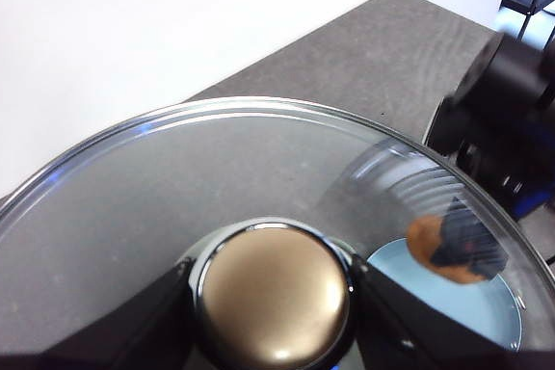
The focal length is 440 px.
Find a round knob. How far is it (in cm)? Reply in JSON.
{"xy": [275, 296], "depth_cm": 10.2}
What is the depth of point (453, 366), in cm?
6.9
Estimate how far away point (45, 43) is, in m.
0.63
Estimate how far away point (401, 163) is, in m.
0.24
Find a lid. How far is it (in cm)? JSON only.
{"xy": [357, 166], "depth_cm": 24.9}
